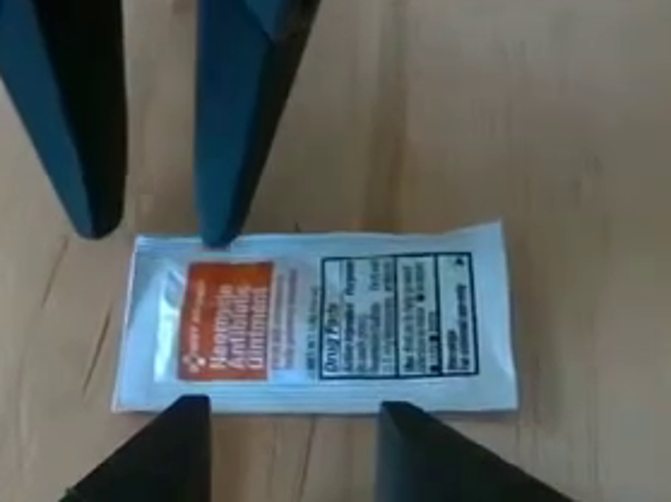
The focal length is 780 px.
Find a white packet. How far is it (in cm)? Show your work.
Location: (292, 323)
Edges: (127, 323), (509, 316)
Size in the image = √((509 − 127)² + (323 − 316)²) = 382 px
Actual size ≈ 6.4 cm
Distance = focal length × actual size / size in the image = 780 × 6.4 / 382 = 13.1 cm
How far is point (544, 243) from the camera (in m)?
0.13
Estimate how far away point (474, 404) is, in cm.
11.8
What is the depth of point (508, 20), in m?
0.16
